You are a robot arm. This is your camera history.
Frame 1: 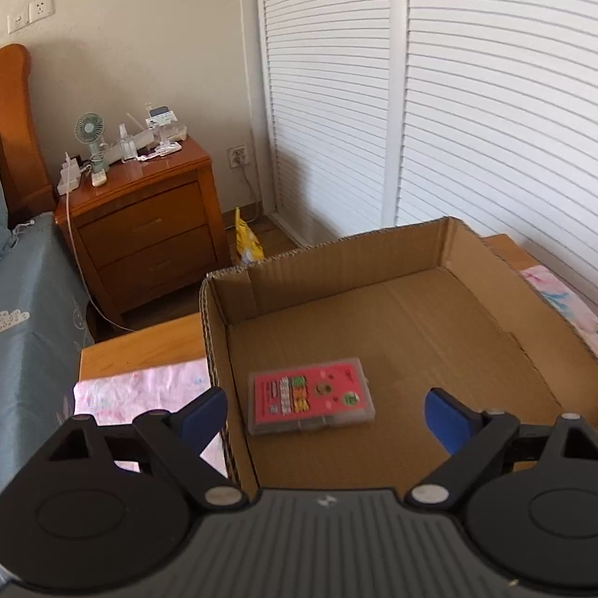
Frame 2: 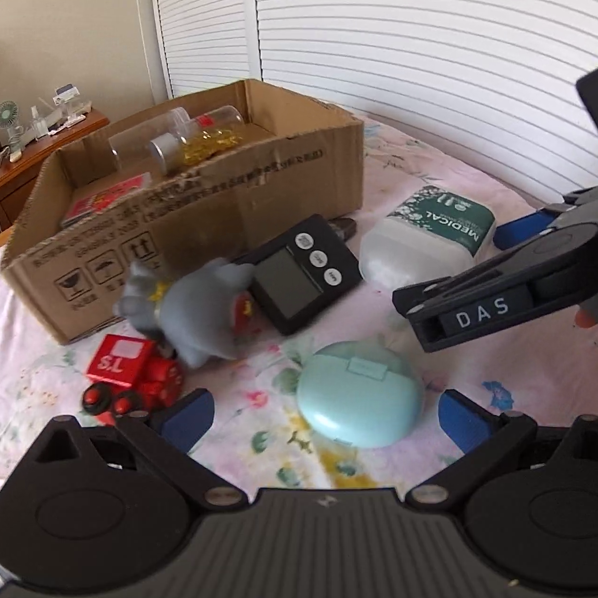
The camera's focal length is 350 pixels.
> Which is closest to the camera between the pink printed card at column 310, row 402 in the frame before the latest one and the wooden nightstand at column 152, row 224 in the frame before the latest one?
The pink printed card
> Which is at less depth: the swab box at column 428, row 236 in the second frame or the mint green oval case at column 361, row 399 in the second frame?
The mint green oval case
